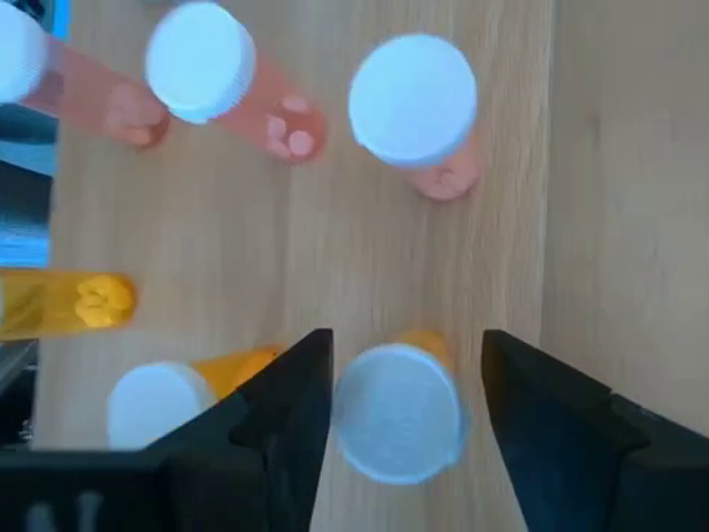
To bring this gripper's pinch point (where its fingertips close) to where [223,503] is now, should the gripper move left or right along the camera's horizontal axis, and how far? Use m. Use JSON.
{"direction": "left", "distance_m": 0.026}

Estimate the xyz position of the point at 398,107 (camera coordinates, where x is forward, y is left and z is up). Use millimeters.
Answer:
(93, -9, 31)

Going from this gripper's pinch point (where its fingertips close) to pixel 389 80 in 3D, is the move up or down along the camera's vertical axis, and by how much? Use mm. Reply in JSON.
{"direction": "up", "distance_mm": 54}

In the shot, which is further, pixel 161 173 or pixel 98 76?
pixel 161 173

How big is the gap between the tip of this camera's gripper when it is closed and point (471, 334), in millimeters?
46

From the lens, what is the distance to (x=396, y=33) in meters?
0.156

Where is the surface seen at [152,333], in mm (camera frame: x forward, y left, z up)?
(182, 76, -25)

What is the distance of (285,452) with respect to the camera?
6.5 cm

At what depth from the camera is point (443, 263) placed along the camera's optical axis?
0.495 feet

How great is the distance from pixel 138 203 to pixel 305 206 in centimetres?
7.0

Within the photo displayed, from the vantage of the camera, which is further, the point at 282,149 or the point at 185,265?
the point at 185,265

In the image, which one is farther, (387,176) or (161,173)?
(161,173)

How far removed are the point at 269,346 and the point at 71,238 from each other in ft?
0.322

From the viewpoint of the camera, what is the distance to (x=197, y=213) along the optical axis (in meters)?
0.178

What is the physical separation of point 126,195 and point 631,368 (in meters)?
0.201

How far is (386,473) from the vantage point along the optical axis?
91 millimetres

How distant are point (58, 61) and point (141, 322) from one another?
93mm

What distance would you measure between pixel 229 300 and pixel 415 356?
0.099 m

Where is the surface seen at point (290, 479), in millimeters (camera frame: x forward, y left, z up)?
(68, 9, -30)

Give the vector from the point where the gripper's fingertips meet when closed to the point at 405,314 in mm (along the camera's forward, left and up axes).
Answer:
(46, -3, 2)

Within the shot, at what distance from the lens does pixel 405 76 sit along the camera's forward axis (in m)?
0.093

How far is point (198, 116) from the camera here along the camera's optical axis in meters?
0.114

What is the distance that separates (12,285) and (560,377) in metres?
0.152

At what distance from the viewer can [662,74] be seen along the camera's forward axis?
0.166 meters

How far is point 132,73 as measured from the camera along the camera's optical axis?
0.609 ft
